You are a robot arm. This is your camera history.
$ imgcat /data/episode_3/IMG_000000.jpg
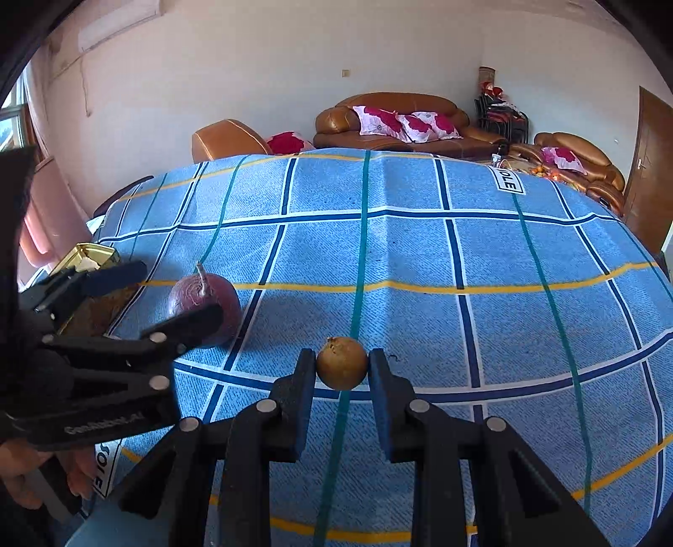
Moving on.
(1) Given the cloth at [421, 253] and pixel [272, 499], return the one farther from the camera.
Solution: My answer is the cloth at [421, 253].
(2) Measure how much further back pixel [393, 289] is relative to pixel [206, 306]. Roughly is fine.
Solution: Looks like 55 mm.
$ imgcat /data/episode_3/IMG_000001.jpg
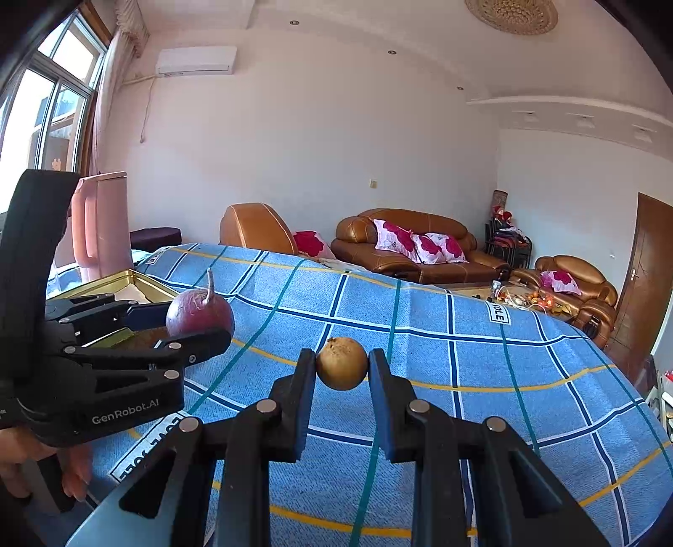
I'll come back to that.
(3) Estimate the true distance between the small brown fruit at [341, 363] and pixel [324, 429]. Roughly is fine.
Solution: approx 114 mm
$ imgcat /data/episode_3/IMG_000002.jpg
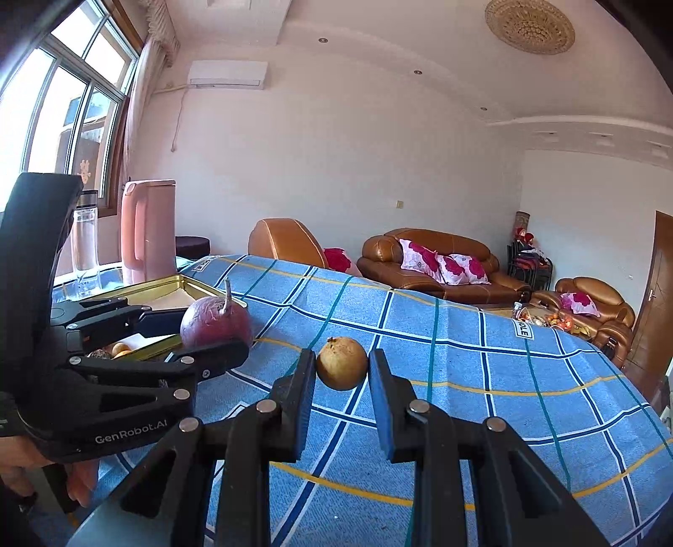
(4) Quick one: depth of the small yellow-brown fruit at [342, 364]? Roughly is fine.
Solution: Depth: 110 mm.
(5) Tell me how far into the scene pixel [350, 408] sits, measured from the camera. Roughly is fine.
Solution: Estimated at 234 mm.
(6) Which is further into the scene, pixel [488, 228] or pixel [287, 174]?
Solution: Pixel [488, 228] lies farther out.
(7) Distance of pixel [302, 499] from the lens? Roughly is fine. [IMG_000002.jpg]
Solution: Estimated at 132 mm.
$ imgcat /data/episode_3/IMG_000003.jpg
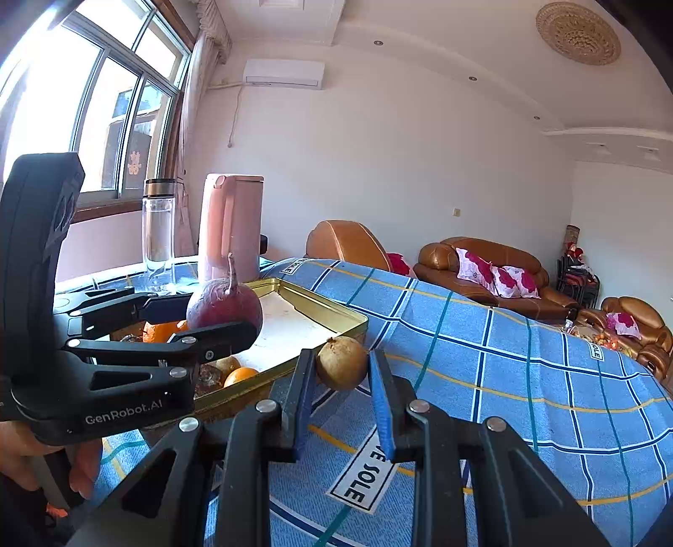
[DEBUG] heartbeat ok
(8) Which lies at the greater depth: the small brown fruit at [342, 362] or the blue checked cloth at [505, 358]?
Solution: Looks like the blue checked cloth.
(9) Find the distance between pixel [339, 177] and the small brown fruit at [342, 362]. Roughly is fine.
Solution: About 2523 mm, straight-line.
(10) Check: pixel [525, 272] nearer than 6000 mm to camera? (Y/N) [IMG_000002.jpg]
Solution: Y
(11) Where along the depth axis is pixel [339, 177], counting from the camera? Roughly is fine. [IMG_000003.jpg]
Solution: Depth: 2366 mm.
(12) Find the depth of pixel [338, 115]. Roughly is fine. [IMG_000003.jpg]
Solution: The camera is 2137 mm from pixel [338, 115].
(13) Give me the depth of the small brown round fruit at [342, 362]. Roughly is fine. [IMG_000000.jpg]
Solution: I'd estimate 109 mm.
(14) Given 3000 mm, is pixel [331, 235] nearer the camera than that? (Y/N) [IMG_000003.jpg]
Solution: Y
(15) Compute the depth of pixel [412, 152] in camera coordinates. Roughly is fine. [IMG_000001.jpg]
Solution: 2788 mm.
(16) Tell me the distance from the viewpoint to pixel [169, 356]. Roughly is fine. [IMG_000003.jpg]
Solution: Maybe 92 mm.
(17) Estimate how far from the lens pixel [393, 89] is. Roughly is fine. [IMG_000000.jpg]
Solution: It's 2250 mm away.
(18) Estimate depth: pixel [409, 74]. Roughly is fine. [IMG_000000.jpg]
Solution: Roughly 2177 mm.
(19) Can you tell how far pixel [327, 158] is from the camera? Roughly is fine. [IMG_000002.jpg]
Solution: Roughly 2397 mm from the viewpoint.
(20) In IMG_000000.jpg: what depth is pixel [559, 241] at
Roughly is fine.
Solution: 174 mm.
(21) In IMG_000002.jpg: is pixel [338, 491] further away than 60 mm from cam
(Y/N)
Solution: Y
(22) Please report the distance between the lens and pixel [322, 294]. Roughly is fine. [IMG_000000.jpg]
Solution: It's about 186 mm away.
